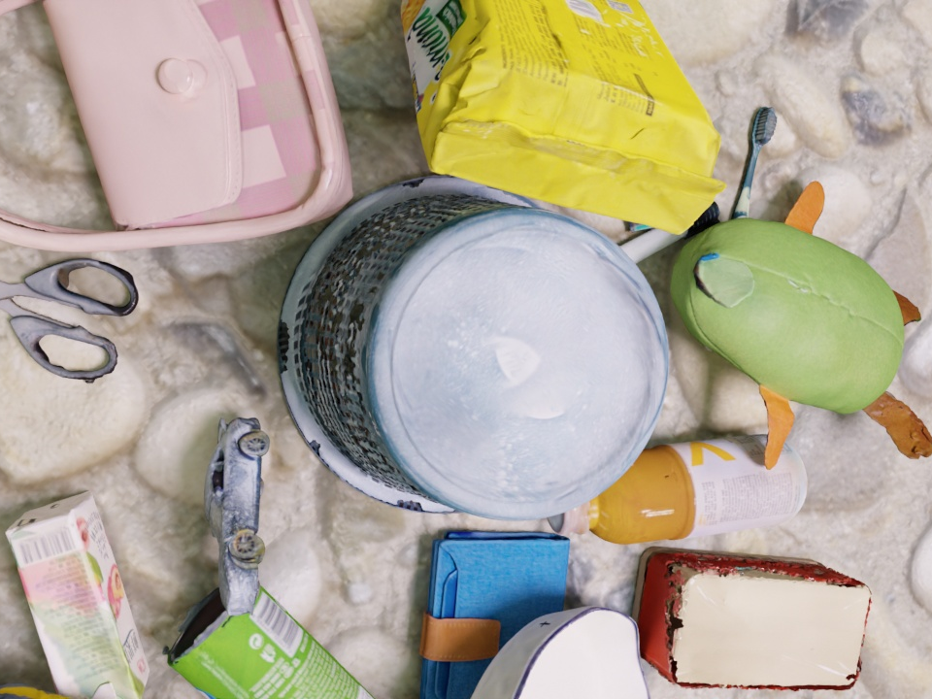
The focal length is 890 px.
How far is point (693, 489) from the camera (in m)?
0.601
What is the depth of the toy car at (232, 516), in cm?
51.9
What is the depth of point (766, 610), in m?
0.617
